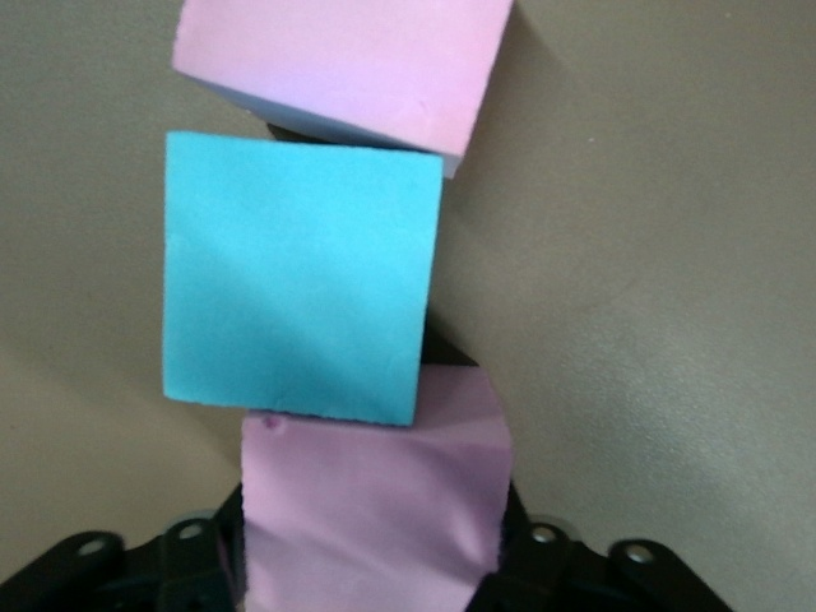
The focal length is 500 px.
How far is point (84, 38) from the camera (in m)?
0.155
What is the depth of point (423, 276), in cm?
10.8
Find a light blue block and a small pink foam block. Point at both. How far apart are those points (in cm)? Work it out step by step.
Light blue block: at (298, 255), depth ~ 10.7 cm
Small pink foam block: at (370, 517), depth ~ 11.7 cm
Gap across the image ~ 6.3 cm
Depth gap = 11.7 - 10.7 = 1.0 cm
Total distance = sqrt(gap across the image**2 + depth gap**2) = sqrt(6.3**2 + 1.0**2) = 6.4 cm
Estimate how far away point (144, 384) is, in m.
0.176
